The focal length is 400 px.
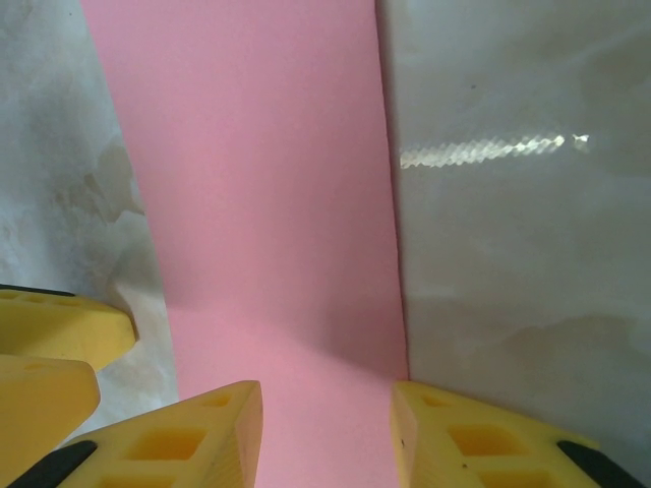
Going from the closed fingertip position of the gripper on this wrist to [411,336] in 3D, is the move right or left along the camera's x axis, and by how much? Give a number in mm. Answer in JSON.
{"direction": "right", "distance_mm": 18}

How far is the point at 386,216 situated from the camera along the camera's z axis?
84mm

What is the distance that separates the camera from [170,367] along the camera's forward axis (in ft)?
0.520

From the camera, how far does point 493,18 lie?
63mm

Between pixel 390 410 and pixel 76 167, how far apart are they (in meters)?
0.154

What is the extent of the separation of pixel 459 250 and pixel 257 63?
0.207 ft

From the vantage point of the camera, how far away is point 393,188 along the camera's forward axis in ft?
0.267

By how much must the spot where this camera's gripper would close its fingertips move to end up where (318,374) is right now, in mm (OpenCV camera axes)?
(-3, -1, 15)

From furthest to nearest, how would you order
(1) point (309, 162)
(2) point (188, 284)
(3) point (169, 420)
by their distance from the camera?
1. (2) point (188, 284)
2. (1) point (309, 162)
3. (3) point (169, 420)

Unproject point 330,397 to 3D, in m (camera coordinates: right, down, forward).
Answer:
(0.001, 0.040, 0.108)

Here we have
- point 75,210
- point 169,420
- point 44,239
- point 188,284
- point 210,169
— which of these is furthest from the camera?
point 44,239

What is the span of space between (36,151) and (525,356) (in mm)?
214

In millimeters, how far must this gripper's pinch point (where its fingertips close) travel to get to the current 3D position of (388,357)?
17

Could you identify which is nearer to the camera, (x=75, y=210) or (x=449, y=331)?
(x=449, y=331)

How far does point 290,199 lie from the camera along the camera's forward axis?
0.323 ft

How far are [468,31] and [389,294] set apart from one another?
2.06 inches

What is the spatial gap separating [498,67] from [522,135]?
1.2 centimetres

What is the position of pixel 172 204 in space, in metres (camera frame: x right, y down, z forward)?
(-0.050, -0.014, 0.129)

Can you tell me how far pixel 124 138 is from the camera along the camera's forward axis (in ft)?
0.447

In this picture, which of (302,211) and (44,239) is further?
(44,239)

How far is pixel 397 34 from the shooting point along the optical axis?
7.3 centimetres

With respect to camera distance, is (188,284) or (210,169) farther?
(188,284)

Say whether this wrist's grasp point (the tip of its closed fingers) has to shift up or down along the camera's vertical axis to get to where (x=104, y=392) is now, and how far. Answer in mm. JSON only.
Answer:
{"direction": "down", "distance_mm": 42}

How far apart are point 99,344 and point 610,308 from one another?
166mm

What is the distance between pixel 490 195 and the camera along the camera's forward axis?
0.070 metres

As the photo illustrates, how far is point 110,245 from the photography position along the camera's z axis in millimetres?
162

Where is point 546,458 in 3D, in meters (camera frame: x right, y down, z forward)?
(0.033, 0.031, 0.059)
